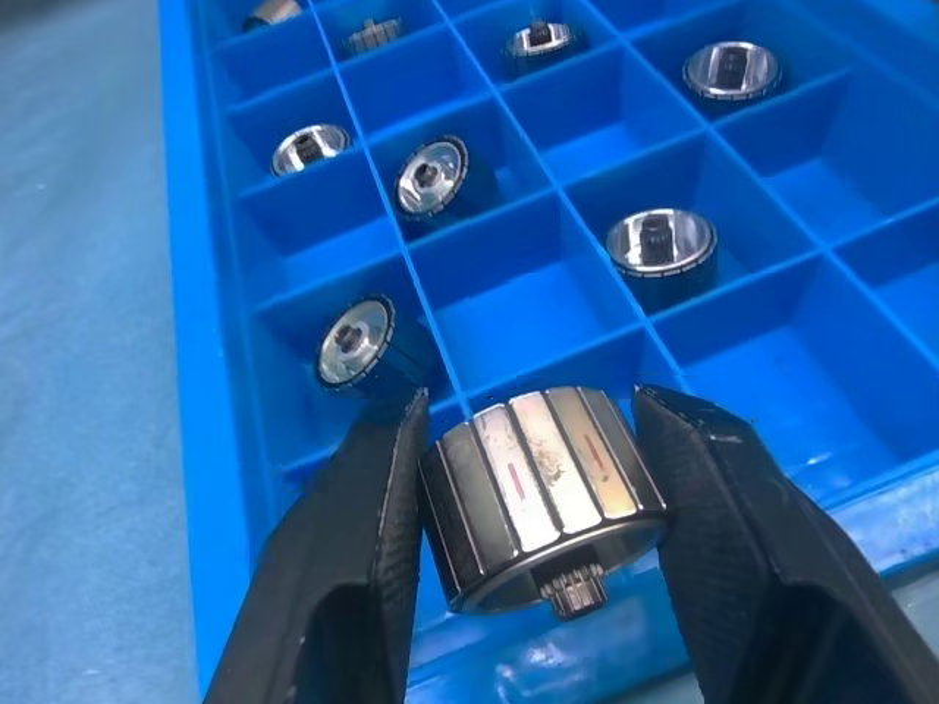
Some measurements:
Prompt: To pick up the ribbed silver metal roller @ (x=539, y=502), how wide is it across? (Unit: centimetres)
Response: Roughly 3.5 centimetres.

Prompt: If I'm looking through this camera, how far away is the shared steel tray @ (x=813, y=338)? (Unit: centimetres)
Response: 15.6 centimetres or so.

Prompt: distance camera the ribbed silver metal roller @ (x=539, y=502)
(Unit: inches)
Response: 3.2 inches or so.

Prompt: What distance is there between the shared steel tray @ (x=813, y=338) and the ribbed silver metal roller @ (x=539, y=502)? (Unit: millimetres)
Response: Approximately 116 millimetres.

